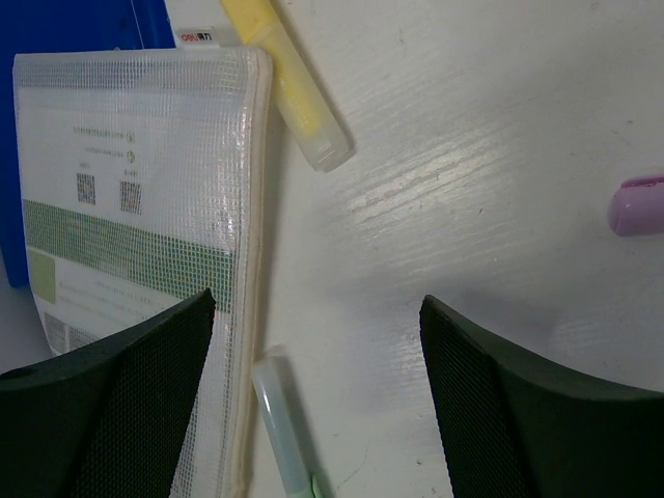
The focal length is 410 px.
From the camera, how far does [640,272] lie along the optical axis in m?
0.16

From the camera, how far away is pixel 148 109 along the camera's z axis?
0.24 metres

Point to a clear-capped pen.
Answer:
(280,415)

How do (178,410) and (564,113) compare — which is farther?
(564,113)

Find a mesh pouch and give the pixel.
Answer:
[135, 187]

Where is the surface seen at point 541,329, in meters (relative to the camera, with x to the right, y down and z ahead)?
(0.093, 0.034, 0.177)

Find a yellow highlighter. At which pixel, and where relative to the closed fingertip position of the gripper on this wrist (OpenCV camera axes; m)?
(296, 93), offset (-0.011, -0.097, 0.054)

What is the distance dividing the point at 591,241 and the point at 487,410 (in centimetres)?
11.7

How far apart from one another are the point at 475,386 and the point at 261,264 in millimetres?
165

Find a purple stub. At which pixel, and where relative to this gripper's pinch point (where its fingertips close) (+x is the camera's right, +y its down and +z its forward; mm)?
(635, 203), offset (117, -35, -3)

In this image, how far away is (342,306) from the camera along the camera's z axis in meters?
0.22

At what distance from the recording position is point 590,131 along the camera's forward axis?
0.534 ft

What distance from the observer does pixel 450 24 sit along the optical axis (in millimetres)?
181

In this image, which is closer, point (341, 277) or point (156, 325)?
point (156, 325)

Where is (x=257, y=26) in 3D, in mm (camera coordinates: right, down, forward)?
(-37, -115, 206)

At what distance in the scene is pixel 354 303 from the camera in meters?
0.21

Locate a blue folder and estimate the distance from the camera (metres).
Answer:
[83,21], 0.269 metres

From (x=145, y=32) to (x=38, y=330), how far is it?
0.28 m

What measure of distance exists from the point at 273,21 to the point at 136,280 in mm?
181

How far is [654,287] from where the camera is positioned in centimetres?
15.9

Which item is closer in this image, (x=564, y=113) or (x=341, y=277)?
(x=564, y=113)

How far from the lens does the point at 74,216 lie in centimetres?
29.0
